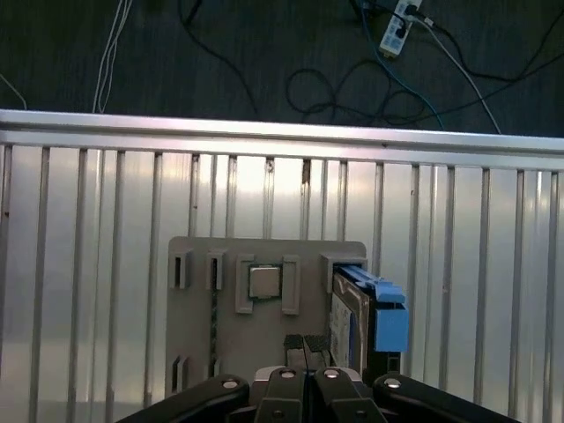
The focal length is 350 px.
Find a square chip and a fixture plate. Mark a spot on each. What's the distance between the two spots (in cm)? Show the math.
Square chip: at (263, 281), depth: about 35.7 cm
Fixture plate: at (203, 326), depth: about 36.3 cm
Offset in the image plane: about 8.0 cm
Depth offset = 36.3 - 35.7 = 0.6 cm
Straight-line distance = sqrt(offset in the image plane^2 + depth offset^2) = sqrt(8.0^2 + 0.6^2) = 8.0 cm
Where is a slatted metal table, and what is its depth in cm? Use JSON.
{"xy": [89, 265], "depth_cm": 36.9}
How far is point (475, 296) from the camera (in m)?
0.382
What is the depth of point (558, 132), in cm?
125.2
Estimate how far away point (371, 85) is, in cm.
122.8
